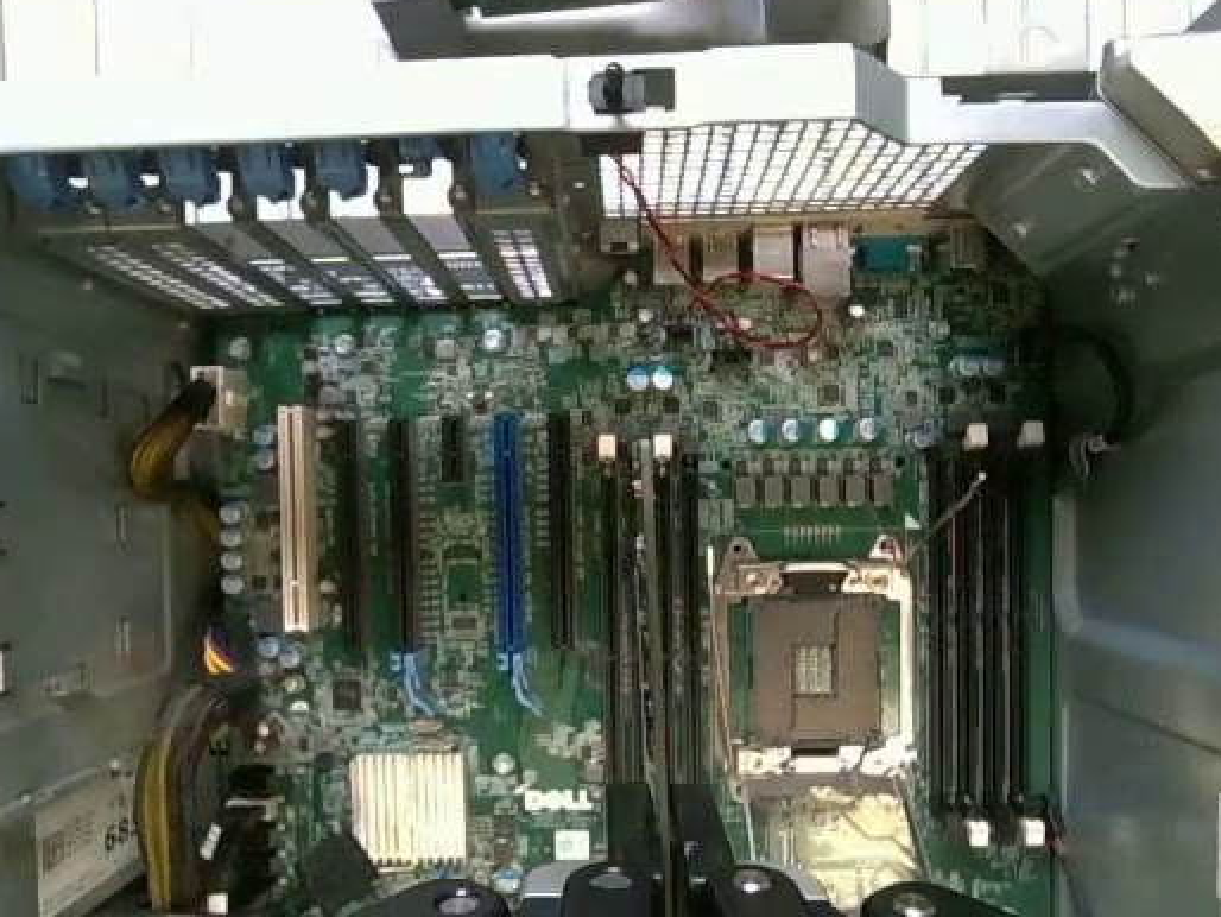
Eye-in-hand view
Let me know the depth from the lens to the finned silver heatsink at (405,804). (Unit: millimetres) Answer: 367 mm.
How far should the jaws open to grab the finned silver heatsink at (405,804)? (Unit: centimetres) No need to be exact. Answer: 4 cm, roughly.
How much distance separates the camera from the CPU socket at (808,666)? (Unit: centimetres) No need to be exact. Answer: I'd say 36 cm.
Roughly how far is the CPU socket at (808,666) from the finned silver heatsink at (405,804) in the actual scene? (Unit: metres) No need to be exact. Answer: ~0.17 m
